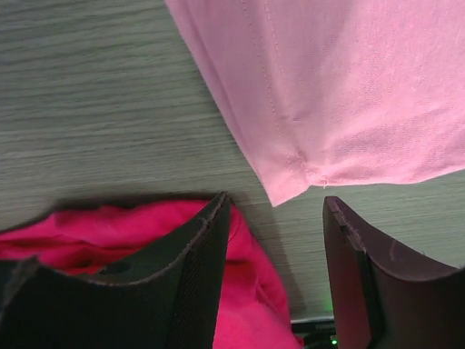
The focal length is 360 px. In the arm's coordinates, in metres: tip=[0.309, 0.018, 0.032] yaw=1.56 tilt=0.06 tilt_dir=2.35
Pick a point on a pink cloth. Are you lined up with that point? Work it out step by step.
Pink cloth: at (363, 59)
Spot straight below the gripper: (277, 167)
Error right in the image ≈ 0.030 m
Error up in the image ≈ 0.053 m
Image right, in the arm's axes = (cos(yaw), sin(yaw)) = (cos(1.56), sin(1.56)) = (0.011, 1.000)
Image up, in the arm's axes = (-sin(yaw), cos(yaw)) = (-1.000, 0.011)
Move = error right × image right + error up × image up = 0.030 × (0.011, 1.000) + 0.053 × (-1.000, 0.011) = (-0.053, 0.031) m
Target = tip + move = (0.309, 0.018) + (-0.053, 0.031) = (0.256, 0.049) m
Distance to move = √((-0.053)² + 0.031²) = 0.061 m
Lined up (within 0.02 m)? 0.061 ≥ 0.02, so no
